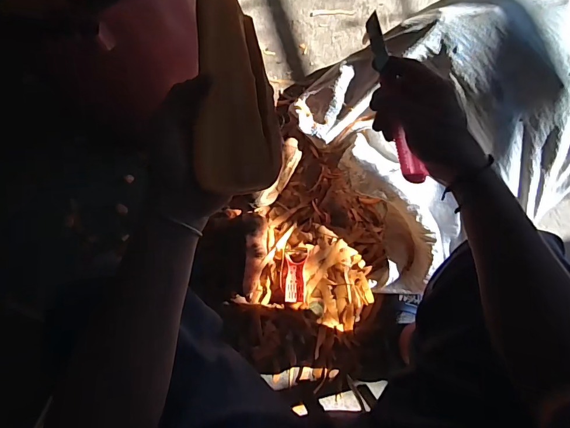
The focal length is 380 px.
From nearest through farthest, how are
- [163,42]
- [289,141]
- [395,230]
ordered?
[163,42] < [395,230] < [289,141]

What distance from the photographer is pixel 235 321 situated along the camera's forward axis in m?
0.913

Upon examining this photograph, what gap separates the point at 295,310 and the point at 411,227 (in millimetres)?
327

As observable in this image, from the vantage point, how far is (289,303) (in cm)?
90.0

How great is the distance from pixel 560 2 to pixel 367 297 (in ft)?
2.365

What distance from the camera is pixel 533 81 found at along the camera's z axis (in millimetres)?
741

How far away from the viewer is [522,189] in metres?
0.784

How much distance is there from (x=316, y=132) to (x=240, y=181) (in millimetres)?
631

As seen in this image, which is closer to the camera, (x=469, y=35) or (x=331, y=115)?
(x=469, y=35)

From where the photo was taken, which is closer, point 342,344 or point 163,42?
point 163,42

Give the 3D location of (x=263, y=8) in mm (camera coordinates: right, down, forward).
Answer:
(-61, -605, 1102)

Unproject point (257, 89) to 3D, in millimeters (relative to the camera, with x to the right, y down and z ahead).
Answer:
(-24, -110, 333)

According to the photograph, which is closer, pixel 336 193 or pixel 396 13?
pixel 336 193

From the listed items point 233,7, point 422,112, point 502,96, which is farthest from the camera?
point 502,96

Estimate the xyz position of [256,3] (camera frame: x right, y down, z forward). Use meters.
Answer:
(-0.084, -0.619, 1.101)

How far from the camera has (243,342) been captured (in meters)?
0.904

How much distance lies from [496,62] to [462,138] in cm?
49.8

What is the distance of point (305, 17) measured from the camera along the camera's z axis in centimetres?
110.3

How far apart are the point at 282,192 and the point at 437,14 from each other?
1.724 ft

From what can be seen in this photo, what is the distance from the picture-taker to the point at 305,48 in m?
1.077

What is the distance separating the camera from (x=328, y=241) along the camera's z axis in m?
0.896

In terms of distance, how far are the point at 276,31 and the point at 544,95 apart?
703 millimetres

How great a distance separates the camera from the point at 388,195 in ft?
2.618
